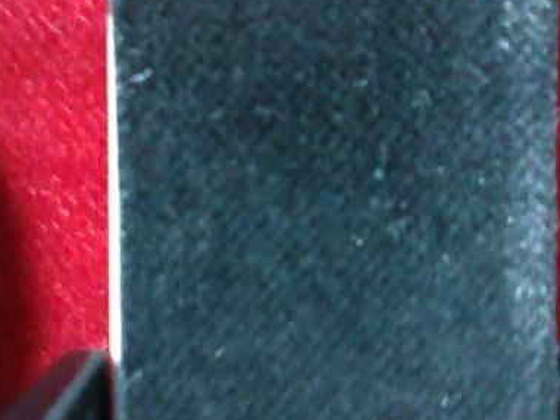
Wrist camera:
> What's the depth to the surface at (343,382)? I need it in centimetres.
10.2 cm or so.
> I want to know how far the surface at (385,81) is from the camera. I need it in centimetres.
Estimated at 10.0 cm.
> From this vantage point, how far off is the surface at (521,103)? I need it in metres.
0.101 m from the camera.
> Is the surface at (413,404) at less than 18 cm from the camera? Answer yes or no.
Yes.
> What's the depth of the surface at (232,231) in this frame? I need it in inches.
Depth: 4.0 in.
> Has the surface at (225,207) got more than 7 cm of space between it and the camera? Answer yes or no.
Yes.
